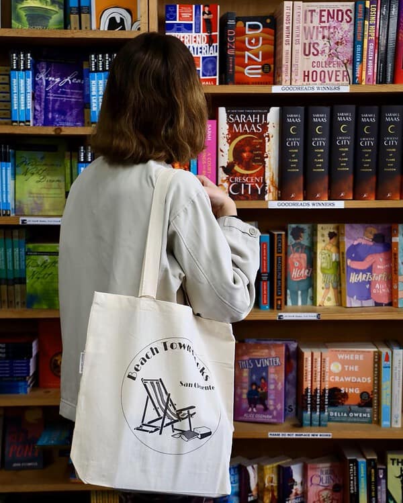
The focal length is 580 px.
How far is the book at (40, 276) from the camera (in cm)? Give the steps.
Endpoints: (42, 243), (41, 309)
Actual size ≈ 23.3 cm
Size in pixels = √((42 - 41)² + (309 - 243)²) = 66 px
Distance from the camera = focal length · actual size / size in pixels = 580 · 23.3 / 66 = 204.8 cm
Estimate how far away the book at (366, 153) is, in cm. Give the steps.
Endpoints: (368, 105), (364, 199)
Actual size ≈ 33.1 cm
Size in pixels = √((368 - 364)² + (199 - 105)²) = 94 px
Distance from the camera = focal length · actual size / size in pixels = 580 · 33.1 / 94 = 204.2 cm
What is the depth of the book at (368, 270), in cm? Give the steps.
Endpoints: (365, 224), (366, 307)
Actual size ≈ 30.7 cm
Size in pixels = √((366 - 365)² + (307 - 224)²) = 83 px
Distance from the camera = focal length · actual size / size in pixels = 580 · 30.7 / 83 = 214.5 cm
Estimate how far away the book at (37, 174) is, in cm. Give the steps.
Endpoints: (44, 141), (44, 215)
Actual size ≈ 26.6 cm
Size in pixels = 215 - 141 = 74 px
Distance from the camera = focal length · actual size / size in pixels = 580 · 26.6 / 74 = 208.5 cm
